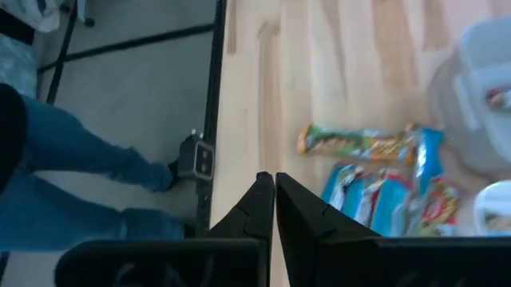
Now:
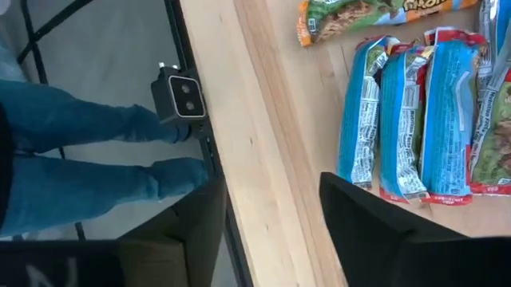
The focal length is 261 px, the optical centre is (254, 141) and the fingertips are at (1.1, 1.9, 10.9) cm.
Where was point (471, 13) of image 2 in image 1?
[408, 167]
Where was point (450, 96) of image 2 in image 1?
[389, 216]
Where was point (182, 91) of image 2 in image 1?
[202, 156]
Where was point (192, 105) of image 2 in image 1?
[205, 168]
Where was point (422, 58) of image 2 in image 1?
[375, 186]
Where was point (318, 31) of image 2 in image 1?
[311, 146]
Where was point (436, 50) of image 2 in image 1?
[384, 184]
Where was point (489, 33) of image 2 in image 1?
[417, 183]
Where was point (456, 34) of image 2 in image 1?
[398, 178]
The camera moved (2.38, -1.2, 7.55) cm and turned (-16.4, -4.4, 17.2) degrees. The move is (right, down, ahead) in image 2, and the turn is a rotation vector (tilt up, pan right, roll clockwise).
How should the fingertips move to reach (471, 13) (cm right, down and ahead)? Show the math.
Same point in image 1: (408, 167)
Lens distortion: small
Corrected for the turn = (408, 167) rotated by (16.4, 4.4, -17.2) degrees = (432, 37)
Parallax in x = 432 − 471 = -39 px
Pixels from centre = 432 − 254 = 178 px
Depth = (focal length × move right − pixels from centre × move ahead) ÷ parallax = (261 × 2.38 − 178 × 7.55) ÷ (-39) = (621.18 − 1343.9) ÷ (-39) = -722.72 ÷ (-39) = 18.5 cm
Right of the camera ≈ 15.6 cm
Down from the camera ≈ -9.1 cm
From the fingertips = (right, down, depth) − fingertips = (15.6, -9.1, 18.5) − (1.1, 1.9, 10.9) = (14.5, -11.0, 7.6) cm
Is that point where the fingertips would close? no
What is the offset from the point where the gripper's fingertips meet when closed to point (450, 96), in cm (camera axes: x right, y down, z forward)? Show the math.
Same point in image 1: (389, 216)
Lens distortion: small
Corrected for the turn = (389, 216) rotated by (16.4, 4.4, -17.2) degrees = (418, 95)
Parallax in x = 418 − 450 = -32 px
Pixels from centre = 418 − 254 = 164 px
Depth = (focal length × move right − pixels from centre × move ahead) ÷ parallax = (261 × 2.38 − 164 × 7.55) ÷ (-32) = (621.18 − 1238.2) ÷ (-32) = -617.02 ÷ (-32) = 19.3 cm
Right of the camera ≈ 14.7 cm
Down from the camera ≈ -3.4 cm
From the fingertips = (right, down, depth) − fingertips = (14.7, -3.4, 19.3) − (1.1, 1.9, 10.9) = (13.6, -5.3, 8.4) cm
Is that point where the fingertips would close? no
